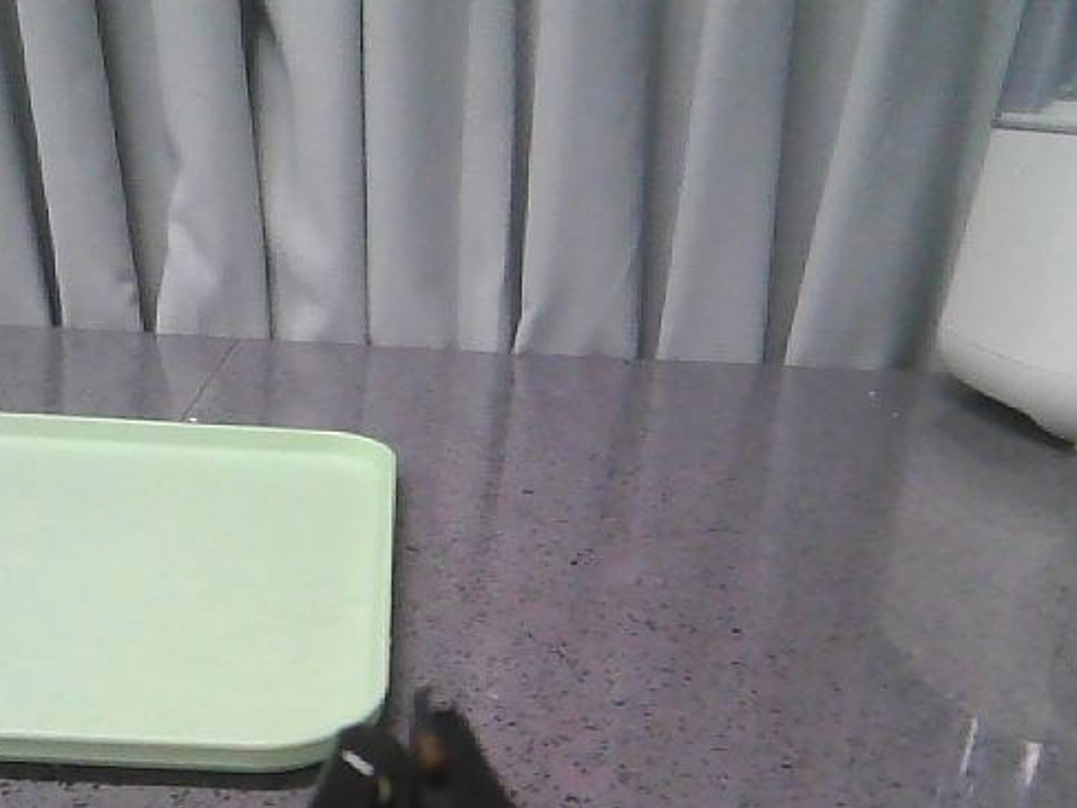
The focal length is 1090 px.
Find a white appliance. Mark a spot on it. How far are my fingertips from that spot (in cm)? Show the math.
Where the fingertips would meet: at (412, 804), depth ≈ 11.7 cm
White appliance: at (1033, 255), depth ≈ 56.4 cm
Forward = object depth - fingertip depth = 56.4 - 11.7 = 44.7 cm
Right of the fingertips ≈ 33.0 cm
Down from the fingertips ≈ -16.0 cm
Distance = √(forward² + right² + down²) = √(44.7² + 33.0² + (-16.0)²) = 57.8 cm
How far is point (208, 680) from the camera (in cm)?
32.3
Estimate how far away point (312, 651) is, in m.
0.342
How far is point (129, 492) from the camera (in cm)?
46.1
